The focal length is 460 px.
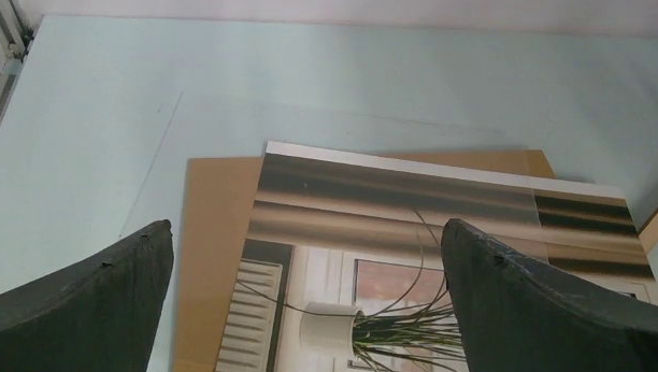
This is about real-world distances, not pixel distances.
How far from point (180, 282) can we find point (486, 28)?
57.4 cm

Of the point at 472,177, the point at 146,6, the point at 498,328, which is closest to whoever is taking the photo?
the point at 498,328

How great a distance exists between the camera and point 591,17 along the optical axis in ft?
2.339

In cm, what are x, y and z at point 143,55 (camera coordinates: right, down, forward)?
(-23.6, -16.6, 57.3)

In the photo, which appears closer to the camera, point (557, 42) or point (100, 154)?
point (100, 154)

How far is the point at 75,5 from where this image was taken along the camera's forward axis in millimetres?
585

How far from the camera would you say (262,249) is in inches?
17.28

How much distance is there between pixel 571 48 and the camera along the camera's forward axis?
71.4cm

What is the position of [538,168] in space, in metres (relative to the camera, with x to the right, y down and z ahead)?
(0.237, -0.020, 0.534)

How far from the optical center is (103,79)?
0.539 metres

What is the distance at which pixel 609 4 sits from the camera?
27.46 inches

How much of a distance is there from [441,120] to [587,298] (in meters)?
0.512

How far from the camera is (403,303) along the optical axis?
0.428 meters

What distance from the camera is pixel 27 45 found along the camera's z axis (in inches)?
23.04

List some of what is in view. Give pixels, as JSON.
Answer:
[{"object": "clear sheet", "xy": [217, 134]}]

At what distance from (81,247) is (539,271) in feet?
1.369

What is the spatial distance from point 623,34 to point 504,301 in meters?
0.822

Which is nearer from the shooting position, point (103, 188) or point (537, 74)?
point (103, 188)
